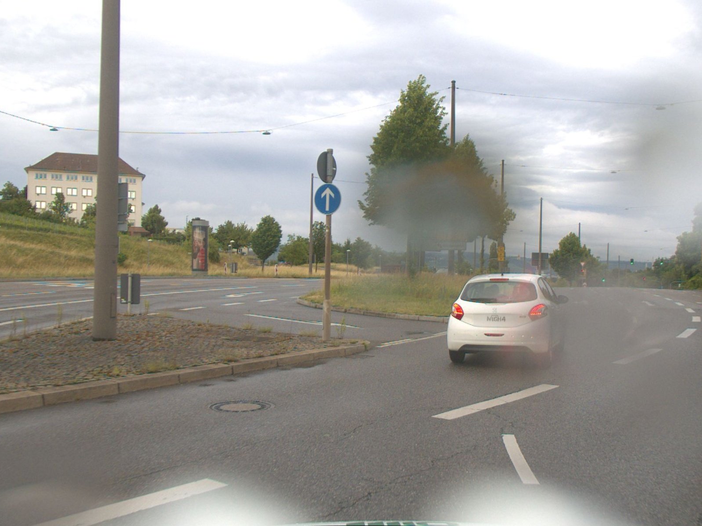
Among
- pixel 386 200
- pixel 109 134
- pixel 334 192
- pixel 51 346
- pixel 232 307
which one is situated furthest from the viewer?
pixel 386 200

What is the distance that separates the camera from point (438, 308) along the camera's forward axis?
79.4 ft

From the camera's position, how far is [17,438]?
257 inches

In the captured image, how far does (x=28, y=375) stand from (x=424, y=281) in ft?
87.3

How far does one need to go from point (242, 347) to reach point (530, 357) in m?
4.82

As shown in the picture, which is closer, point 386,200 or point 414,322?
point 414,322

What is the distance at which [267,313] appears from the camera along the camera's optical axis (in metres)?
22.4

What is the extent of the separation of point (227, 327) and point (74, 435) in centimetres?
970

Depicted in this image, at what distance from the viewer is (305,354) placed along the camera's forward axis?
12.1 meters

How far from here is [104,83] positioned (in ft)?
41.3

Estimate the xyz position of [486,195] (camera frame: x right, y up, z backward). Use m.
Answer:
(9.28, 4.41, -48.35)

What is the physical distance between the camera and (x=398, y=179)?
110 ft

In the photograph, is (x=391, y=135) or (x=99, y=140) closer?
(x=99, y=140)

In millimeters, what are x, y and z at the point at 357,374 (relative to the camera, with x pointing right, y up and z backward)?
(100, -1589, -10628)

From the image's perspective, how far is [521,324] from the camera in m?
10.8

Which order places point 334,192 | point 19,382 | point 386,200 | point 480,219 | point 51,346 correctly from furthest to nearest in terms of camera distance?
point 480,219 → point 386,200 → point 334,192 → point 51,346 → point 19,382

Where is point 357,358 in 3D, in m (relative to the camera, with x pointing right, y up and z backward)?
(0.11, -1.61, -12.52)

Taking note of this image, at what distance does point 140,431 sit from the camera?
6877 mm

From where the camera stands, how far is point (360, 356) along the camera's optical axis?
13.0 m

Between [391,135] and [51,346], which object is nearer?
[51,346]

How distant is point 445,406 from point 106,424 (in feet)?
11.8

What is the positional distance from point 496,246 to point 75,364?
6338cm

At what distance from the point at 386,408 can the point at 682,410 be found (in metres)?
3.32
